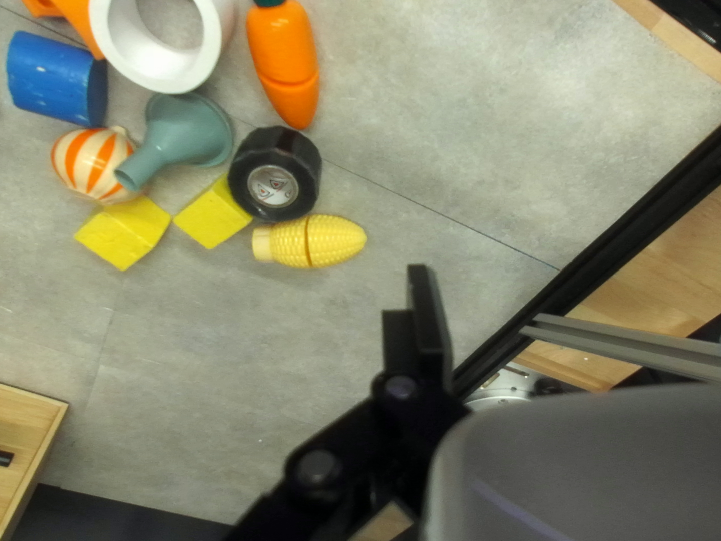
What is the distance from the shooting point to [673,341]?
0.964 feet

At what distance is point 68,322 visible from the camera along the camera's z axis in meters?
0.488

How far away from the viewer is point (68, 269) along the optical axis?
44.2cm

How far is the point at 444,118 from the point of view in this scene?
0.331 m

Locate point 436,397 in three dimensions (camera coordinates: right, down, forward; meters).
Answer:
(0.015, 0.024, 0.102)

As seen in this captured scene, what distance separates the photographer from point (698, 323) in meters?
0.430

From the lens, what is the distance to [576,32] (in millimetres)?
291

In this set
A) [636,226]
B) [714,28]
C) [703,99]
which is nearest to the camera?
[714,28]

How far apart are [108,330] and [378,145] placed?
306mm

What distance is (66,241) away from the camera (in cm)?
42.1

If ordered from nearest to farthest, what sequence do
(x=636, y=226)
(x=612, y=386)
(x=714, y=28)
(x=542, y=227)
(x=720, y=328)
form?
(x=714, y=28) → (x=636, y=226) → (x=542, y=227) → (x=720, y=328) → (x=612, y=386)

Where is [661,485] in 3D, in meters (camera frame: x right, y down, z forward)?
(0.038, 0.027, 0.066)

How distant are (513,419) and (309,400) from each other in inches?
19.40

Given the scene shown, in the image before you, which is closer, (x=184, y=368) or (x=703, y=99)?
(x=703, y=99)

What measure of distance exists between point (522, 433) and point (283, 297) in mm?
385

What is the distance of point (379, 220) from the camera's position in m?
0.388

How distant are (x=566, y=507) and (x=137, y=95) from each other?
341 mm

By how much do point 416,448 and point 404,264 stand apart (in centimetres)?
32.4

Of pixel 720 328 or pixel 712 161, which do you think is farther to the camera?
pixel 720 328

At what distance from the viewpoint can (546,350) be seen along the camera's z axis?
46.2 centimetres

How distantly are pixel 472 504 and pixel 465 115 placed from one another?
294 millimetres

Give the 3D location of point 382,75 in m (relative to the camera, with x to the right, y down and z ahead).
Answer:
(0.013, -0.114, 0.316)

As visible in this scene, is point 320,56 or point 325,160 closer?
point 320,56
